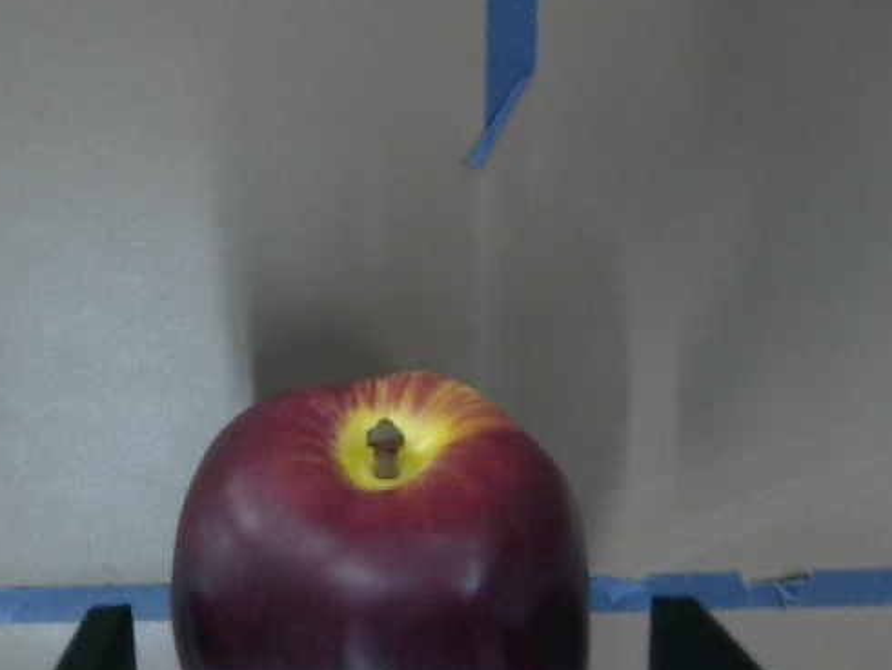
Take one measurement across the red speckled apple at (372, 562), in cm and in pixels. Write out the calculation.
Actual size ≈ 7.3 cm
Edge pixels: (173, 562), (585, 562)
Size in pixels = 585 − 173 = 412 px
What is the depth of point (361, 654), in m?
0.130
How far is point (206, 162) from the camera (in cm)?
17.4
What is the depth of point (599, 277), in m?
0.177
